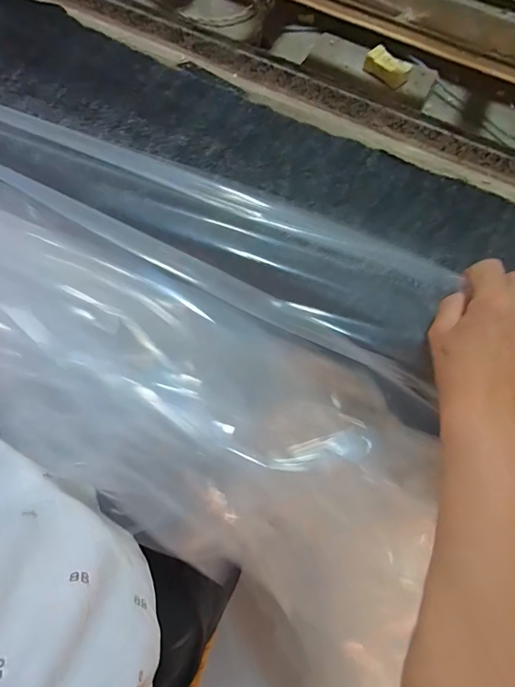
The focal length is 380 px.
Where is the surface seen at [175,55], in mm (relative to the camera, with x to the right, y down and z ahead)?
(-102, -358, 462)

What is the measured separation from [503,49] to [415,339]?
10.15 inches

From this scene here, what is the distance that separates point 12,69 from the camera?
1.408 ft

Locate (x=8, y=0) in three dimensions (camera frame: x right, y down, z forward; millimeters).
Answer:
(-314, -432, 464)

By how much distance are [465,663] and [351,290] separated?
0.277 m

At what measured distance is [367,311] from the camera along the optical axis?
356 millimetres

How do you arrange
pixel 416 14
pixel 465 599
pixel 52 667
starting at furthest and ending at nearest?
1. pixel 416 14
2. pixel 465 599
3. pixel 52 667

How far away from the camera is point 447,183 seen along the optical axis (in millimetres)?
410

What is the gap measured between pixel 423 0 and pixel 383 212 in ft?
0.576

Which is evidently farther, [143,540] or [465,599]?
[143,540]

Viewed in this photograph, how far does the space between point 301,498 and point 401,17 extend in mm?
501

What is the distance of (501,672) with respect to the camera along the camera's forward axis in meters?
0.213

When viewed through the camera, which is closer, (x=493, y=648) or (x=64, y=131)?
(x=493, y=648)

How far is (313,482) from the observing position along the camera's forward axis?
45.6 cm

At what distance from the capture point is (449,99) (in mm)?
452

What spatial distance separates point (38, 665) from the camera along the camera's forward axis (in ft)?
0.587

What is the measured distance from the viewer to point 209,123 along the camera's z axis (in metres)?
0.422

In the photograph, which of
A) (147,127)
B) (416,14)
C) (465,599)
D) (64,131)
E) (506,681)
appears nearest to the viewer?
(506,681)

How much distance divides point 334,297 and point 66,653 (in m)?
0.314

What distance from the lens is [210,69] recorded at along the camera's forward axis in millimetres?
454

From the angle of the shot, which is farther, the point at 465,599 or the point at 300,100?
the point at 300,100

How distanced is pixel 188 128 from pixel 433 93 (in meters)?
0.294

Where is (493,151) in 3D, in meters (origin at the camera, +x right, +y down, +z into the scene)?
(0.248, -0.201, 0.400)
